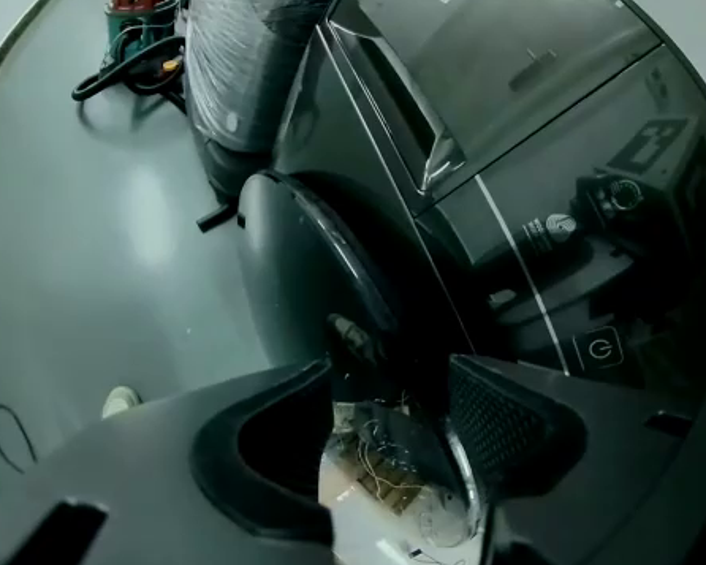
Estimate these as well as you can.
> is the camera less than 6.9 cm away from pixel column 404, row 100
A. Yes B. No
B.
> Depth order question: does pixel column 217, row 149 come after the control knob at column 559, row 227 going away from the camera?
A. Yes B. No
A.
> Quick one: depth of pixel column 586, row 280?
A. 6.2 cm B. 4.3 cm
A.
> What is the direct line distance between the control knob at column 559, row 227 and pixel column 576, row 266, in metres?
0.016 m
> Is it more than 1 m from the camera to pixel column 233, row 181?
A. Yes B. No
B.
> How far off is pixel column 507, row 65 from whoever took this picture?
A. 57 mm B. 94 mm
A.
